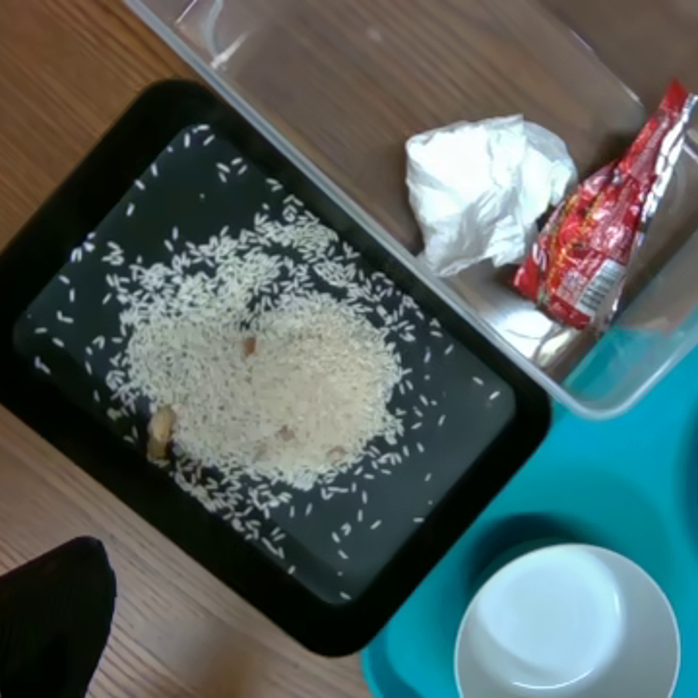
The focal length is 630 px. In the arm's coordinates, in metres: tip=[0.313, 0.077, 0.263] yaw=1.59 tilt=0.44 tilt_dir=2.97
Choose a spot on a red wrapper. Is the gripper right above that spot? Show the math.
Red wrapper: at (572, 272)
Going straight down, the gripper lands at: (373, 398)
Gap right in the picture ≈ 0.107 m
Gap up in the picture ≈ 0.072 m
Picture right, in the arm's axes = (cos(yaw), sin(yaw)) = (cos(1.59), sin(1.59)) = (-0.019, 1.000)
Picture up, in the arm's axes = (-sin(yaw), cos(yaw)) = (-1.000, -0.019)
Move = gap right * picture right + gap up * picture up = 0.107 * (-0.019, 1.000) + 0.072 * (-1.000, -0.019) = (-0.074, 0.106) m
New position = tip + move = (0.313, 0.077) + (-0.074, 0.106) = (0.239, 0.183) m
Distance to move = sqrt((-0.074)^2 + 0.106^2) = 0.129 m
Lined up (within 0.02 m)? 0.129 >= 0.02, so no
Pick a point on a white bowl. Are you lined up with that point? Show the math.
White bowl: at (567, 633)
Going straight down, the gripper lands at: (373, 398)
Gap right in the picture ≈ 0.114 m
Gap up in the picture ≈ -0.139 m
Picture right, in the arm's axes = (cos(yaw), sin(yaw)) = (cos(1.59), sin(1.59)) = (-0.019, 1.000)
Picture up, in the arm's axes = (-sin(yaw), cos(yaw)) = (-1.000, -0.019)
Move = gap right * picture right + gap up * picture up = 0.114 * (-0.019, 1.000) + (-0.139) * (-1.000, -0.019) = (0.137, 0.117) m
New position = tip + move = (0.313, 0.077) + (0.137, 0.117) = (0.450, 0.194) m
Distance to move = sqrt(0.137^2 + 0.117^2) = 0.180 m
Lined up (within 0.02 m)? 0.180 >= 0.02, so no
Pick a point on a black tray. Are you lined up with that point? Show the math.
Black tray: at (330, 623)
Going straight down, the gripper lands at: (373, 398)
Gap right in the picture ≈ -0.023 m
Gap up in the picture ≈ -0.128 m
Picture right, in the arm's axes = (cos(yaw), sin(yaw)) = (cos(1.59), sin(1.59)) = (-0.019, 1.000)
Picture up, in the arm's axes = (-sin(yaw), cos(yaw)) = (-1.000, -0.019)
Move = gap right * picture right + gap up * picture up = -0.023 * (-0.019, 1.000) + (-0.128) * (-1.000, -0.019) = (0.128, -0.021) m
New position = tip + move = (0.313, 0.077) + (0.128, -0.021) = (0.441, 0.056) m
Distance to move = sqrt(0.128^2 + (-0.021)^2) = 0.130 m
Lined up (within 0.02 m)? 0.130 >= 0.02, so no
